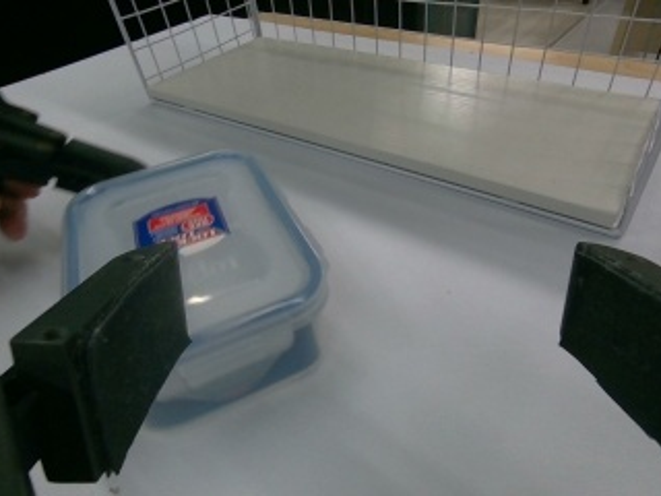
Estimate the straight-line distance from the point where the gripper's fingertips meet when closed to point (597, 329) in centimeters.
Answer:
4.8

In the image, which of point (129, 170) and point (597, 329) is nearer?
point (597, 329)

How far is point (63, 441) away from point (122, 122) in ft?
1.273

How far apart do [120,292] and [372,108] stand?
11.71 inches

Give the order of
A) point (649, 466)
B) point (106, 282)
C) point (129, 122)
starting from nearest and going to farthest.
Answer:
1. point (106, 282)
2. point (649, 466)
3. point (129, 122)

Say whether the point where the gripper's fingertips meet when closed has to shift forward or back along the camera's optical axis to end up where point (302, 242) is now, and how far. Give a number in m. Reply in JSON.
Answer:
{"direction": "forward", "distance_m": 0.067}

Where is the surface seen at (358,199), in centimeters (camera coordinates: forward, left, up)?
(27.9, -1.8, 3.0)

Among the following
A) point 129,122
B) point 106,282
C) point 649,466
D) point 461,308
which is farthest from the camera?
point 129,122

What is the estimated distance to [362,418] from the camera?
0.172 meters

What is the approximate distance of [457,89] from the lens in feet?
1.150

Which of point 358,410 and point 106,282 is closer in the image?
point 106,282

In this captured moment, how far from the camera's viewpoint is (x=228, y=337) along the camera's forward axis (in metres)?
0.155

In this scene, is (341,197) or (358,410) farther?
(341,197)

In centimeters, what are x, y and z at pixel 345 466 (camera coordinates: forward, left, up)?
(15.9, -0.6, -7.8)

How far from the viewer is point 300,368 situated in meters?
0.192

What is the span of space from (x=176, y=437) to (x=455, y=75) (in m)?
0.335

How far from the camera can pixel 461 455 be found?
156 mm

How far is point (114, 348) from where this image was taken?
70mm

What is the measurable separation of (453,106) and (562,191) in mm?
121

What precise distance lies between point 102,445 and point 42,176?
200 millimetres

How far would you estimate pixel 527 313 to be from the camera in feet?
0.653

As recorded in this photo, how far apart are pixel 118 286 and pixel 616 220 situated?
23.6cm

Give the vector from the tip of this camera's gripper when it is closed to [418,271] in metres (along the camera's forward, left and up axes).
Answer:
(0.115, -0.031, -0.006)

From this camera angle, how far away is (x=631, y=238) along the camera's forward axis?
22.6 cm

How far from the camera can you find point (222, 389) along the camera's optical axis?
187 millimetres

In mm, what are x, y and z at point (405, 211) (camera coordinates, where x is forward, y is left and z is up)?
(264, -45, 21)

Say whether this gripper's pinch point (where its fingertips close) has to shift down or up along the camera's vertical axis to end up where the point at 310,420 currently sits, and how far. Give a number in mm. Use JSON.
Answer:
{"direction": "down", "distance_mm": 60}
